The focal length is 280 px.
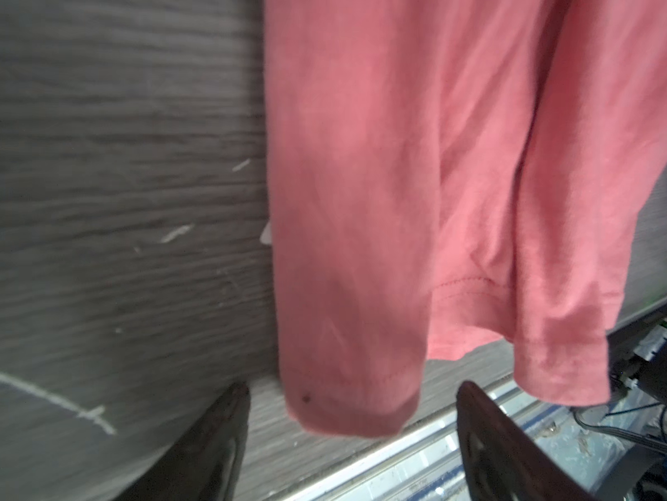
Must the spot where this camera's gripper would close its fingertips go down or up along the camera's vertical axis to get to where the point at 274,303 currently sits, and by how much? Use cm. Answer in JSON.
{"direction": "up", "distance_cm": 3.2}

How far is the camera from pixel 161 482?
2.38 inches

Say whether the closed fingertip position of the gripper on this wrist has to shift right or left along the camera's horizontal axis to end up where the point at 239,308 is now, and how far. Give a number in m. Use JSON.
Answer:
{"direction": "left", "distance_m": 0.033}

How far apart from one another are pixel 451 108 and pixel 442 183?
0.067ft

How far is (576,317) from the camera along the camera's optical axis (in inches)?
4.45

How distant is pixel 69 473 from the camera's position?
86mm

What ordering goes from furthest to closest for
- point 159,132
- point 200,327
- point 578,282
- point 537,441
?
1. point 537,441
2. point 578,282
3. point 200,327
4. point 159,132

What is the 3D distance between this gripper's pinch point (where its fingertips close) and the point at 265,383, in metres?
0.029

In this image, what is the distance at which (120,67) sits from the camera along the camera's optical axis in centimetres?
5.6

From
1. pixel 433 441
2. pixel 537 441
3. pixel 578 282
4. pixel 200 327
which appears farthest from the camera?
pixel 537 441

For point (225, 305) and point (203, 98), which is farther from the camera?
point (225, 305)

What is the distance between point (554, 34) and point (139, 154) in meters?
0.120

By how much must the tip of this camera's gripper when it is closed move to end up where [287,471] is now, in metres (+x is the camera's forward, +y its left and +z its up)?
(0.030, 0.024, -0.042)

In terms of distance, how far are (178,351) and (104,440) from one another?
0.032 metres

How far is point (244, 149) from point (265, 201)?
14mm

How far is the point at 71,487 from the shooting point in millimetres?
88

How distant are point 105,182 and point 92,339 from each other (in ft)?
0.125

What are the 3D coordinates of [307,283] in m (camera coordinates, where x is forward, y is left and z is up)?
(0.086, 0.008, -0.009)

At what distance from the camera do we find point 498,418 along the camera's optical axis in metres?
0.074

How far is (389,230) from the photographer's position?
3.21 inches

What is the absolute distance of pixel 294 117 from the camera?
0.068 m

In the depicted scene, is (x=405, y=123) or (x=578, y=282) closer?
(x=405, y=123)

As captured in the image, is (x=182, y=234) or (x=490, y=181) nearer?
(x=182, y=234)

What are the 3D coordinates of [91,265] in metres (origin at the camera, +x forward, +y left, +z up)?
(0.068, 0.056, -0.003)

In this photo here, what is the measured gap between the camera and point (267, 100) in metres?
0.067

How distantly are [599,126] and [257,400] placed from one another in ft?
0.478

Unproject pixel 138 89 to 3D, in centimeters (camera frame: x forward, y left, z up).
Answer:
(5.9, 4.0, 3.1)
